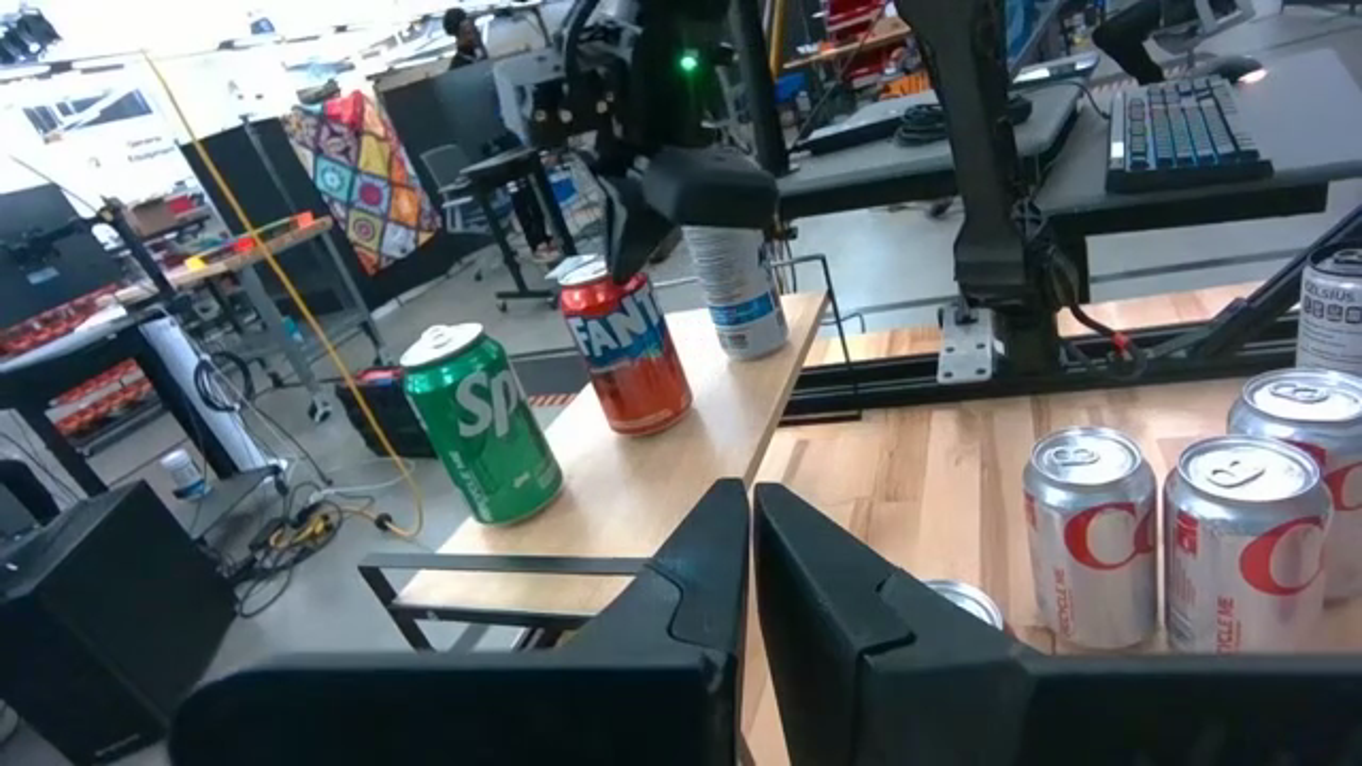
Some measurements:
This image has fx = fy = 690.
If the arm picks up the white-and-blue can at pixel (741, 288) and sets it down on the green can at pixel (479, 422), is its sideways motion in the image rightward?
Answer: no
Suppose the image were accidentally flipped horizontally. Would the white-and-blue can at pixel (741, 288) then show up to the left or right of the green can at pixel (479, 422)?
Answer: left
